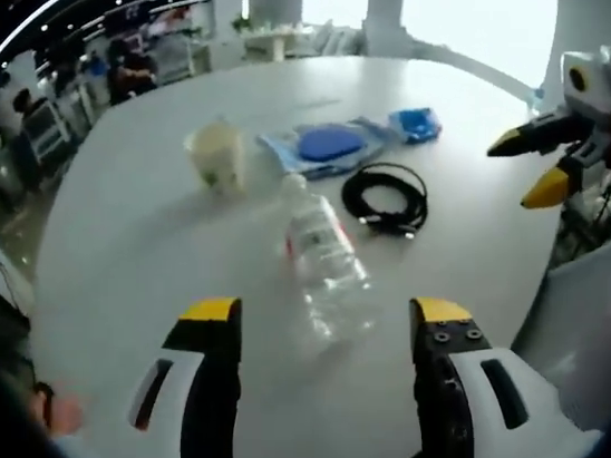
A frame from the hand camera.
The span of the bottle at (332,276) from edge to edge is 4.9 centimeters.
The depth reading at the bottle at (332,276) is 17.6 centimeters.
